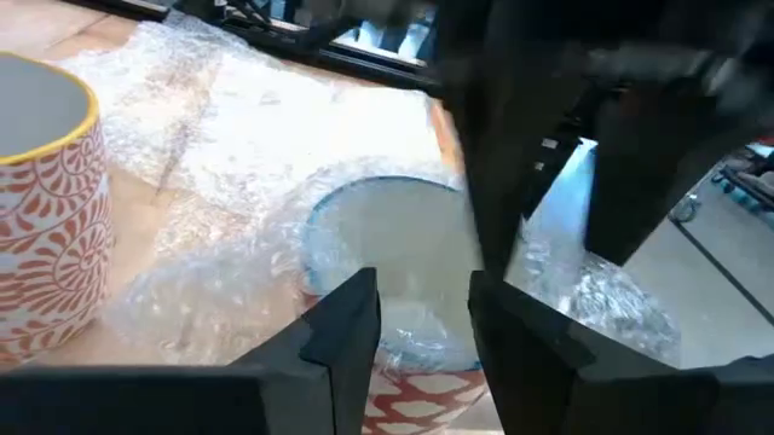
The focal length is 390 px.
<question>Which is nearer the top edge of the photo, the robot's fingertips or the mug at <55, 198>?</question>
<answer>the mug at <55, 198></answer>
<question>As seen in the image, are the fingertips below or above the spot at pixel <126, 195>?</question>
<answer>below</answer>
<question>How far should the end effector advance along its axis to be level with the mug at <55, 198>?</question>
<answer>about 20 mm</answer>
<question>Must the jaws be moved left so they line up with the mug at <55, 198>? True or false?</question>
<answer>true</answer>
